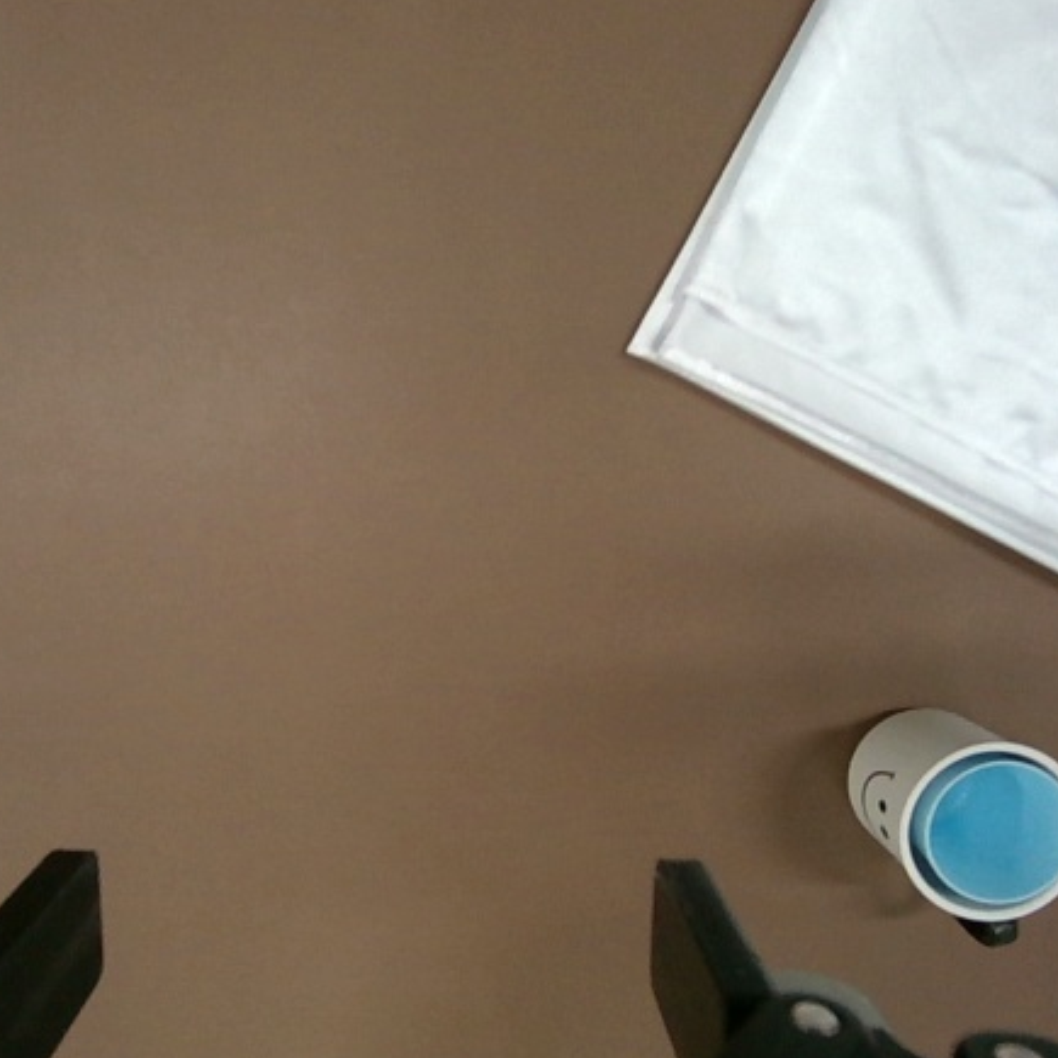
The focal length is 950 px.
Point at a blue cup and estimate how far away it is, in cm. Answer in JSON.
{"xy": [995, 823], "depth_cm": 48.1}
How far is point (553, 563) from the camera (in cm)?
56.3
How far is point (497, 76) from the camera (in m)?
0.539
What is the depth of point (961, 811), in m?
0.482
